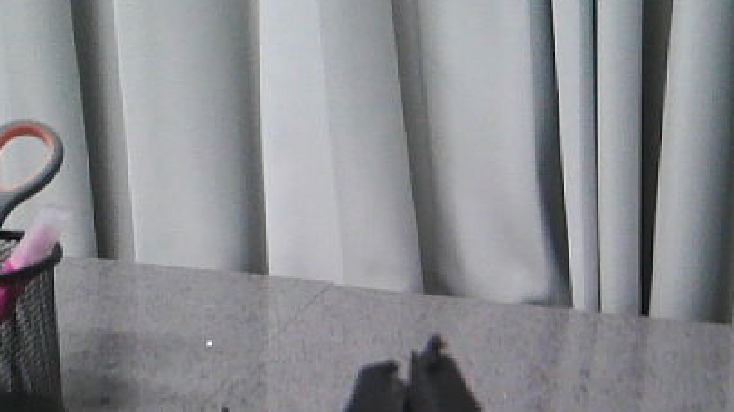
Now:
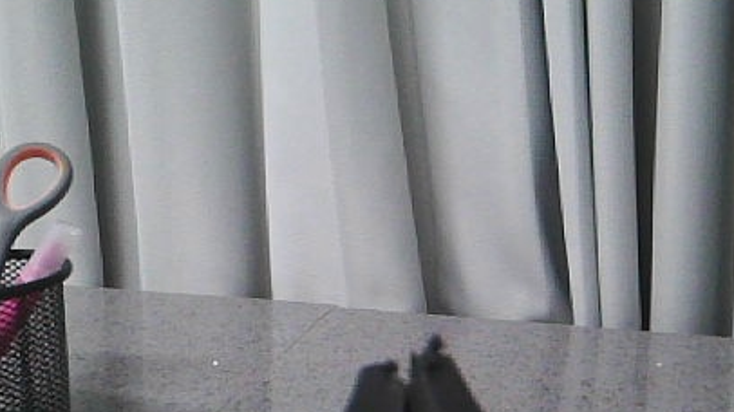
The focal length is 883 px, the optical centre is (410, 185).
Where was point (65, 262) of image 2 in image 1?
[56, 247]
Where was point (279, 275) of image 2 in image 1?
[275, 250]
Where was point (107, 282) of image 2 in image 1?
[101, 254]
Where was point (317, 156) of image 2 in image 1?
[315, 132]
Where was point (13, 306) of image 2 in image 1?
[2, 291]
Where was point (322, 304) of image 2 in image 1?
[319, 282]
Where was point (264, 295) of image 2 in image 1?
[260, 270]
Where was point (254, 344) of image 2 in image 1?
[249, 323]
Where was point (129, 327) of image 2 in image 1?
[122, 303]
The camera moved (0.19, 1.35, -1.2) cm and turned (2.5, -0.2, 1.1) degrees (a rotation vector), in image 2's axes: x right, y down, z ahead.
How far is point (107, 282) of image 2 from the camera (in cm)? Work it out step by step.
In image 1: (101, 254)
Lens distortion: small
Without the rotation = (101, 254) rotated by (-2.5, 0.2, -1.1) degrees = (105, 299)
Shift in y = 299 − 282 = 17 px
Pixels from centre = 299 − 185 = 114 px
Depth = (focal length × move down − pixels from centre × move ahead) / shift = (883 × 1.35 − 114 × (-1.2)) / 17 = (1192.05 − (-136.8)) / 17 = 1328.85 / 17 = 78.2 cm
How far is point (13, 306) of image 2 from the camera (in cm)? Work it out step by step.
In image 1: (2, 291)
Lens distortion: small
Without the rotation = (2, 291) rotated by (-2.5, 0.2, -1.1) degrees = (6, 338)
Shift in y = 338 − 306 = 32 px
Pixels from centre = 338 − 185 = 153 px
Depth = (focal length × move down − pixels from centre × move ahead) / shift = (883 × 1.35 − 153 × (-1.2)) / 32 = (1192.05 − (-183.6)) / 32 = 1375.65 / 32 = 43.0 cm
